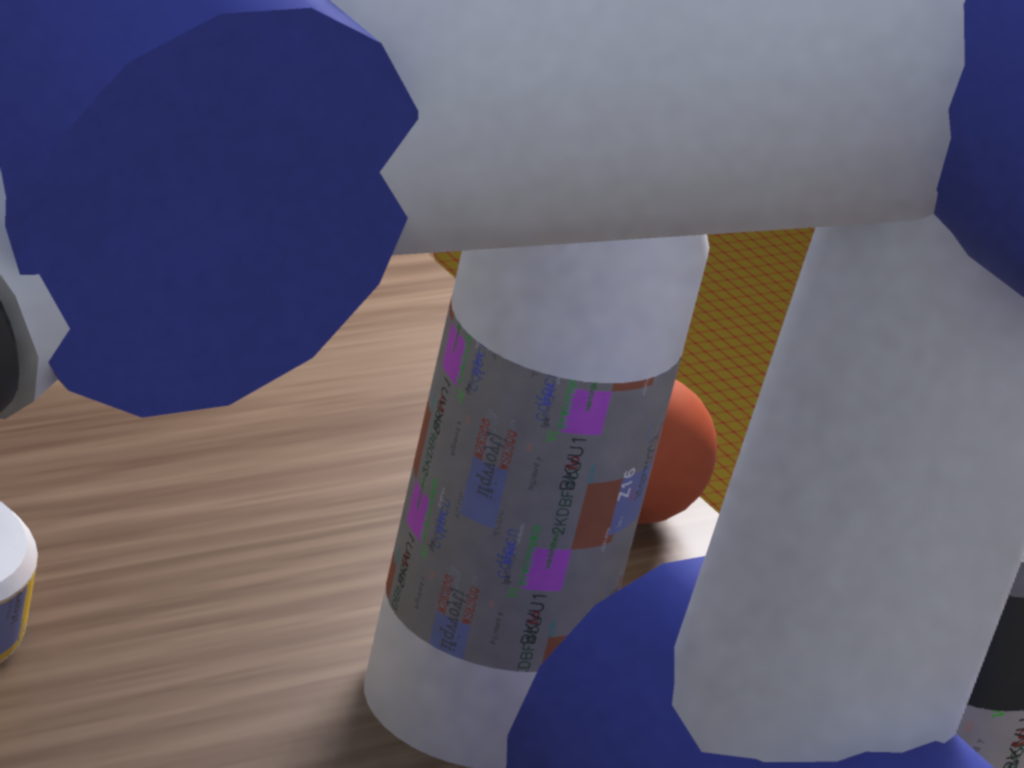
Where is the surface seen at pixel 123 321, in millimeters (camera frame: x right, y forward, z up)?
(-88, 820, 14)

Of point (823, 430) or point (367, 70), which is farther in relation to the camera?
point (823, 430)

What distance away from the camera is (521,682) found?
3.854ft

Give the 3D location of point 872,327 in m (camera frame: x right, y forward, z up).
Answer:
(0.092, 0.923, 0.014)

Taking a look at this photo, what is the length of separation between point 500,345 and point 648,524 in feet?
0.80

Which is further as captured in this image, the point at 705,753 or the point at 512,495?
the point at 512,495

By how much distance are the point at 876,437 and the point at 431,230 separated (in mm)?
142

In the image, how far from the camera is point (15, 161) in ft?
2.60

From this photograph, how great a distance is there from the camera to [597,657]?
1018 mm

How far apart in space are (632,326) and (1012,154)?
0.27m

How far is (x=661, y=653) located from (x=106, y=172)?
0.917 feet

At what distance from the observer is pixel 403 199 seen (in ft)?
2.79

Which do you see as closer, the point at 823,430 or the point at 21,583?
the point at 823,430

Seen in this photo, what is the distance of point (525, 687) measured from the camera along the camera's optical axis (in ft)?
3.86

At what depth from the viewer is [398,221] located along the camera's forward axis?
2.797 feet

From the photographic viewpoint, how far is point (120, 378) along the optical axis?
0.83 metres

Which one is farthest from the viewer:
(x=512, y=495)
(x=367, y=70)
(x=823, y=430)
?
(x=512, y=495)

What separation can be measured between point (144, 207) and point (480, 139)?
86 mm

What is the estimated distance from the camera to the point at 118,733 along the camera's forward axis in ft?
3.82

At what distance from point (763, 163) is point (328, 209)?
109 millimetres

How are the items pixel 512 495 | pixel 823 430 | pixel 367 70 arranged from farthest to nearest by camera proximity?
pixel 512 495 → pixel 823 430 → pixel 367 70

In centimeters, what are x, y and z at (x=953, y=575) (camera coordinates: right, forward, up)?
(11.6, 94.8, -5.0)

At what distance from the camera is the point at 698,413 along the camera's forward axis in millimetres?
1327
